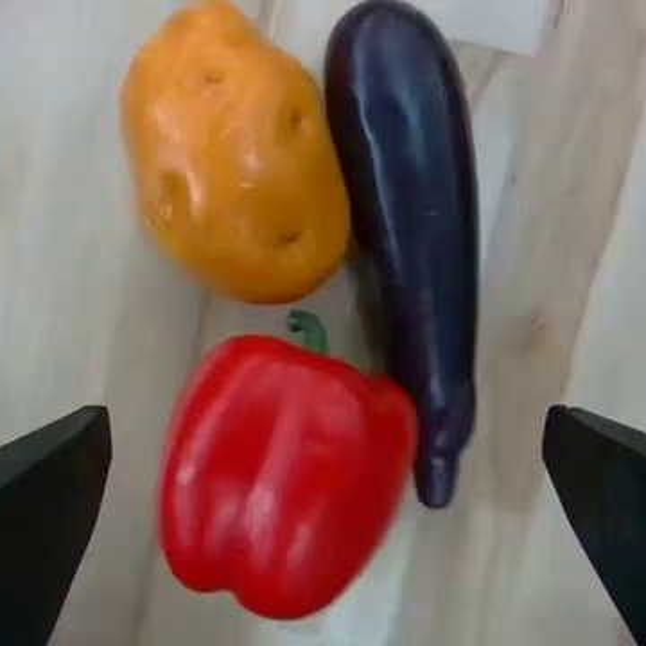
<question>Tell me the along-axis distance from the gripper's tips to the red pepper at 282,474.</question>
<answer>Looks like 2.9 centimeters.</answer>
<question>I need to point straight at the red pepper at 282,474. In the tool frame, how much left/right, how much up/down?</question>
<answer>It's 0.9 centimeters to the left and 2.9 centimeters down in the gripper's frame.</answer>
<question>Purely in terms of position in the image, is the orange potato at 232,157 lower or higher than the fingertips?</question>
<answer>In the image, the orange potato at 232,157 appears higher than the fingertips.</answer>
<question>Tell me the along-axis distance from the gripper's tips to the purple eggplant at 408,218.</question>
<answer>Looks like 8.3 centimeters.</answer>
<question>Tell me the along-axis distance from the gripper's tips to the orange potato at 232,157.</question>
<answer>Looks like 7.0 centimeters.</answer>
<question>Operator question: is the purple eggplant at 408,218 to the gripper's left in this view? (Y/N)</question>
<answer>N</answer>
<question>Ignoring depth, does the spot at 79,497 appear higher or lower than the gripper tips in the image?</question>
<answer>In the image, the spot at 79,497 appears lower than the gripper tips.</answer>
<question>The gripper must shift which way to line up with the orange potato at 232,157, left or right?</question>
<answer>It's left for the orange potato at 232,157.</answer>
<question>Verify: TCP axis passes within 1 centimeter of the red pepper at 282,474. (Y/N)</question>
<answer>N</answer>
